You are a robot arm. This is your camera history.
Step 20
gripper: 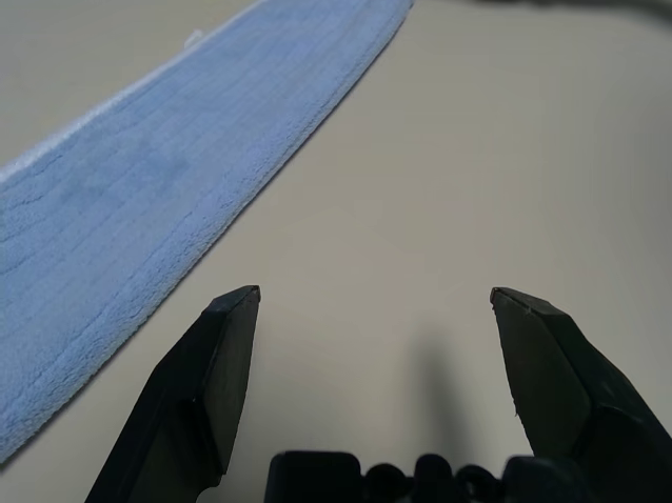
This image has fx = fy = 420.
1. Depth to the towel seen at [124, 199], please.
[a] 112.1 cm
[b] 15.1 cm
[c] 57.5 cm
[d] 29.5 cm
[b] 15.1 cm
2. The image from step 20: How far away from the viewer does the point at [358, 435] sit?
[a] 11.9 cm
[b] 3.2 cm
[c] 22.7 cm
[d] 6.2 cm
[a] 11.9 cm
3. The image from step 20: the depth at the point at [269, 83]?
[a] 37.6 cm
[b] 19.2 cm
[b] 19.2 cm
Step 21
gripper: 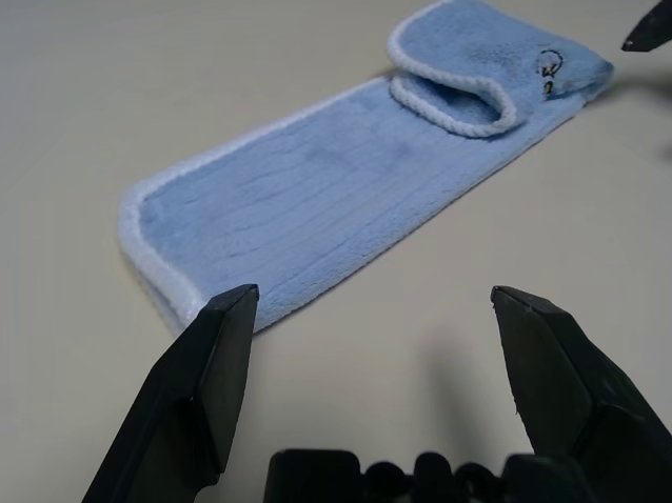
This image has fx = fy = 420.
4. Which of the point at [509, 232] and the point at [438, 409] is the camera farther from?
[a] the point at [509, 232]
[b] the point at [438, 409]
[a] the point at [509, 232]
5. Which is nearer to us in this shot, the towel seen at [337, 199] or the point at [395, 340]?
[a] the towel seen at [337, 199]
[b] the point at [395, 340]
[b] the point at [395, 340]
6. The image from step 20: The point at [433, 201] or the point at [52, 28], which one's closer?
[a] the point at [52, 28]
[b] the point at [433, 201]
[b] the point at [433, 201]
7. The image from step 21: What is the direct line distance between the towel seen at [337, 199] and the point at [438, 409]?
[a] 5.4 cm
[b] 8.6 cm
[b] 8.6 cm
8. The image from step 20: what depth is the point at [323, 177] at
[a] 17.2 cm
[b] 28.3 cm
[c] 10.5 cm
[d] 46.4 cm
[a] 17.2 cm
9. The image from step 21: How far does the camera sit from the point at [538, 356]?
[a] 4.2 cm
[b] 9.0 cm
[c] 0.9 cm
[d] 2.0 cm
[b] 9.0 cm
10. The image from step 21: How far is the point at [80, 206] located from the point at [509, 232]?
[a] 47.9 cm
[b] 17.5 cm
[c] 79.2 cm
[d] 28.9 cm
[b] 17.5 cm
